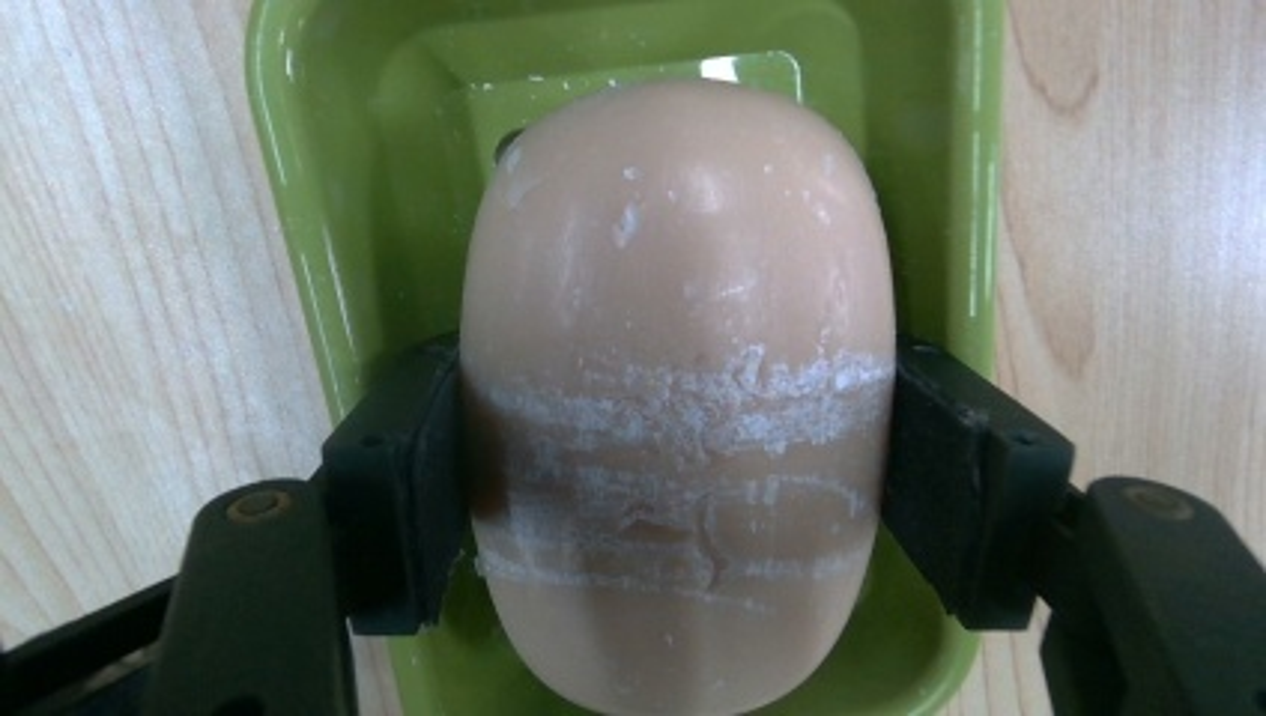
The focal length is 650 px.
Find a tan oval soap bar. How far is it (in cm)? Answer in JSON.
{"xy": [679, 308], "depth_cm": 6.6}
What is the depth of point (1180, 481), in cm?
13.6
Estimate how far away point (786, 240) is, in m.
0.067
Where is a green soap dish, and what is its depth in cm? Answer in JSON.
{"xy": [398, 82], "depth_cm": 9.2}
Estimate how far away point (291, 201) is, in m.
0.078
